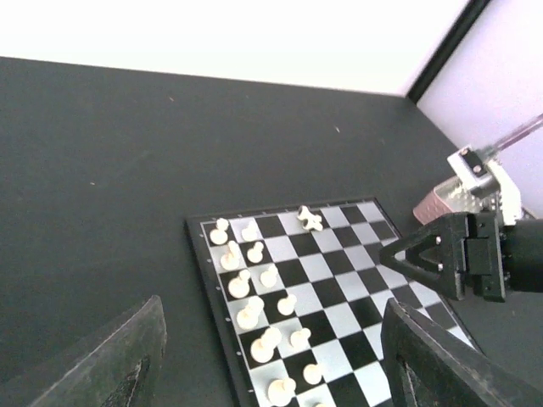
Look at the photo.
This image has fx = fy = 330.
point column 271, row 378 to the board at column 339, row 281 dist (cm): 13.3
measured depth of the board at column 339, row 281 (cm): 36.9
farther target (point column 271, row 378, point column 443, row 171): point column 443, row 171
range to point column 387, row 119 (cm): 71.5
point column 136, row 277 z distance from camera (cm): 31.7
